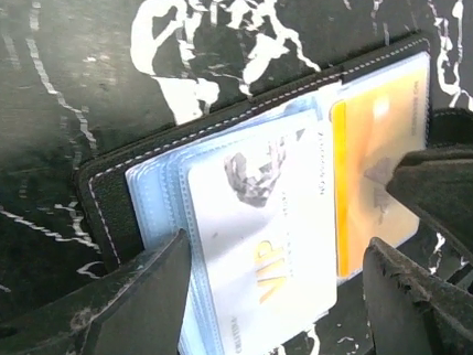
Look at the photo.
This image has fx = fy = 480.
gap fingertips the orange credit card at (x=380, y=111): 0.076 metres
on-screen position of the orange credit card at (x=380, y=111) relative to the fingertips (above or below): above
